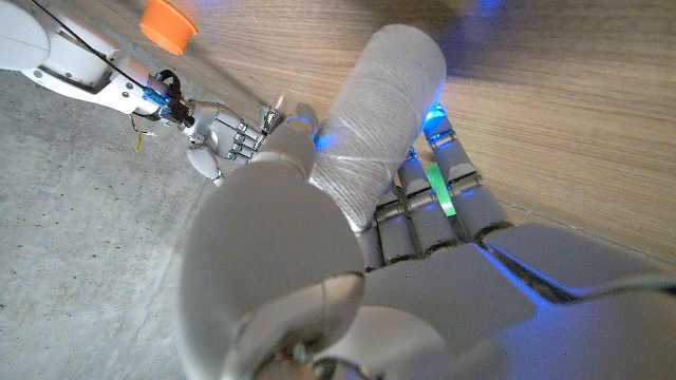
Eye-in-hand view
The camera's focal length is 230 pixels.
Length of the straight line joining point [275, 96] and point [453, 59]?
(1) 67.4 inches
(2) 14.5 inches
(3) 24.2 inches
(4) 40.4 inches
2

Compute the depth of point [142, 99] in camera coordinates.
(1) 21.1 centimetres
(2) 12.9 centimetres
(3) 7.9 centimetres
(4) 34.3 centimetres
4

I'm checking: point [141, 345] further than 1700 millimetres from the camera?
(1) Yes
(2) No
2

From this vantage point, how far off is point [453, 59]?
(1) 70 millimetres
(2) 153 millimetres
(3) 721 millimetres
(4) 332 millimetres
2

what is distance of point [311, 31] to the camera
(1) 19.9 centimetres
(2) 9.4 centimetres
1

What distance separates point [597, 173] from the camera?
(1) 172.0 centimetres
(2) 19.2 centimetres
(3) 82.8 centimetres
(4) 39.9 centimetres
2

